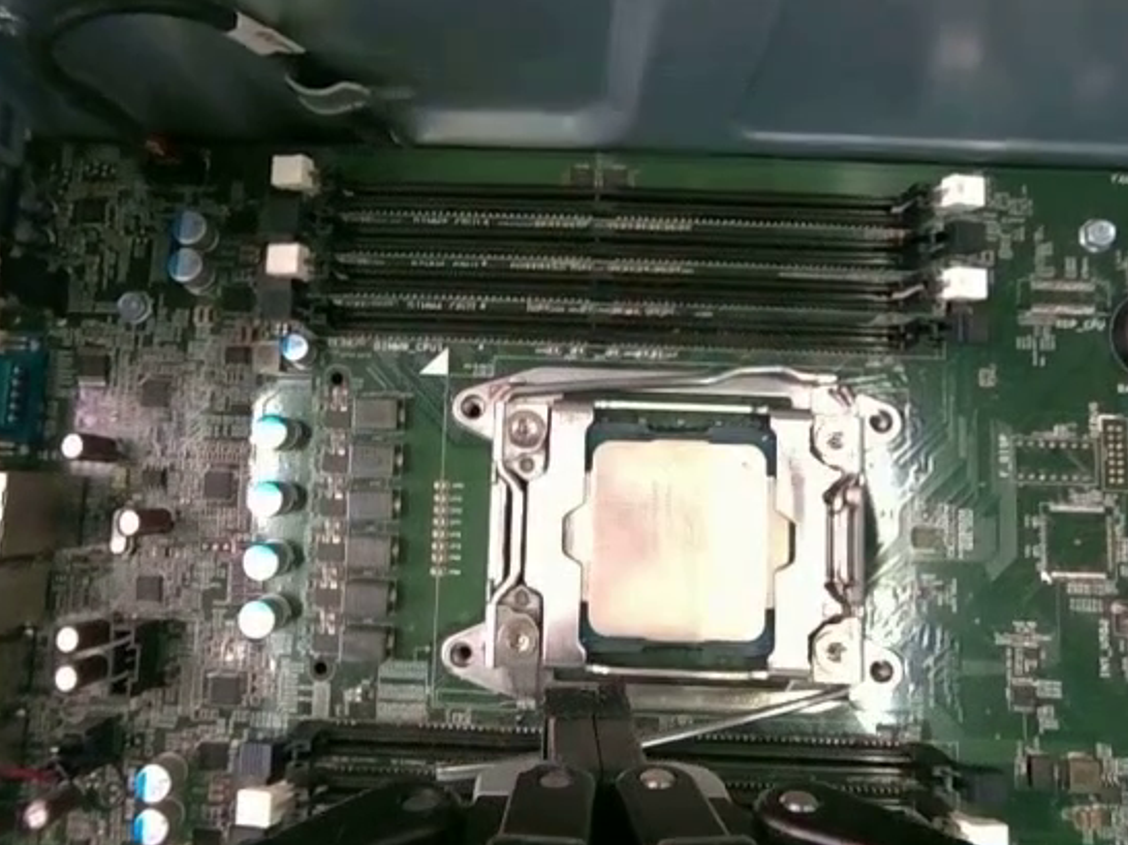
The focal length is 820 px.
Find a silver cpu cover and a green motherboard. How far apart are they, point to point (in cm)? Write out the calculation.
Silver cpu cover: pixel (647, 538), depth ≈ 17.9 cm
Green motherboard: pixel (1031, 598), depth ≈ 18.4 cm
Offset in the image plane ≈ 8.9 cm
Depth offset = 18.4 - 17.9 = 0.5 cm
Straight-line distance = √(offset in the image plane² + depth offset²) = √(8.9² + 0.5²) = 8.9 cm
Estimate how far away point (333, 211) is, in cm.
18.5
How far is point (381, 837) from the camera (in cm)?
9.6
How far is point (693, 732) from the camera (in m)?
0.180
